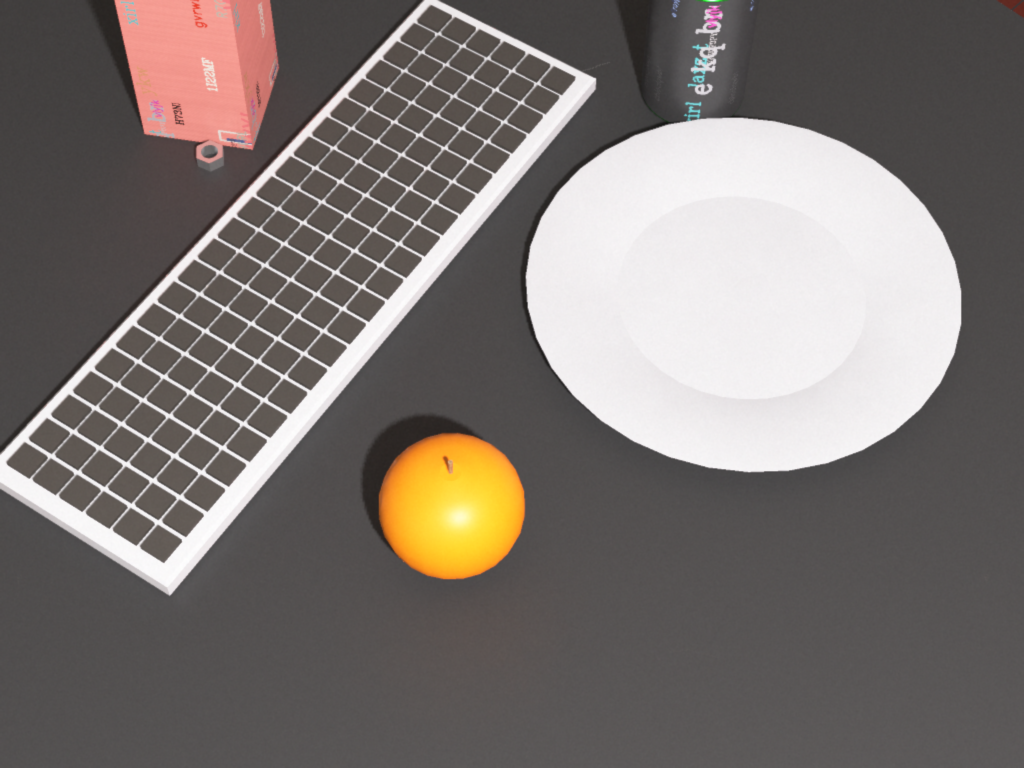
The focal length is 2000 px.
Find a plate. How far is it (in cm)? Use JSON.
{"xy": [743, 294], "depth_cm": 119.0}
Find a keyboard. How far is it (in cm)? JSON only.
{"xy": [289, 293], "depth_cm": 117.2}
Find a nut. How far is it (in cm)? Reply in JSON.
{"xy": [207, 150], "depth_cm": 124.7}
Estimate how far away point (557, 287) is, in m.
1.18
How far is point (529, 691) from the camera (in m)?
1.05
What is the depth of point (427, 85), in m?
1.26
